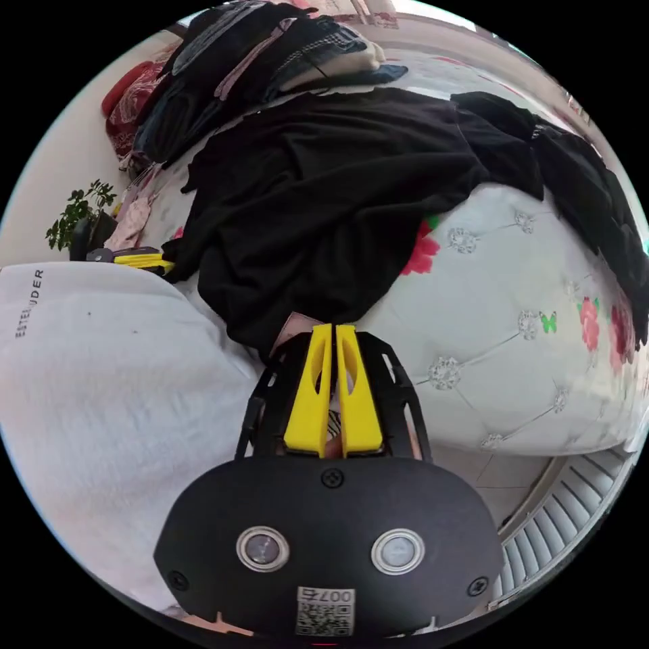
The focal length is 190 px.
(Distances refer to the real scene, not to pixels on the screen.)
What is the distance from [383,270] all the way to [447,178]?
5.95 inches

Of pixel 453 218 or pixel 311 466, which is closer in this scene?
pixel 311 466

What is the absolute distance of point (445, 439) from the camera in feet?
0.503

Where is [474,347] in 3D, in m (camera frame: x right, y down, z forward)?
(0.147, 0.016, 0.154)

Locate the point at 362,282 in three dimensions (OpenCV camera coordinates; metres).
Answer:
(0.036, -0.048, 0.182)

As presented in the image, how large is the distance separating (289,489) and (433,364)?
169 millimetres

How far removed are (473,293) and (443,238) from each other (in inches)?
2.67

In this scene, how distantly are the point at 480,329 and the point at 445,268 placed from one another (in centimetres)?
7.2

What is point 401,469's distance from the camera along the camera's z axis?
0.044m

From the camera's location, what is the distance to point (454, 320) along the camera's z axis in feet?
0.531

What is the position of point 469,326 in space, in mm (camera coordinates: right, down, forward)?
(143, -4, 157)

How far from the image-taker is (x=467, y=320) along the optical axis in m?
0.158

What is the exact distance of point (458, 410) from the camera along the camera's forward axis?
0.152 m

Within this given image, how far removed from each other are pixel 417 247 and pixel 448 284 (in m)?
0.051

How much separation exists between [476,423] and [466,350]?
0.079 metres

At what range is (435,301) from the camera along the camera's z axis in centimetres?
16.9

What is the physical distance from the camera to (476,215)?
0.157m

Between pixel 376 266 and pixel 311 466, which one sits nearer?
pixel 311 466

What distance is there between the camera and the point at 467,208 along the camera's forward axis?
0.161 meters

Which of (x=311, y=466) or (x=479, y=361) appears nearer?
(x=311, y=466)

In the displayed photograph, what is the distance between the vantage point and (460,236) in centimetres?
16.4
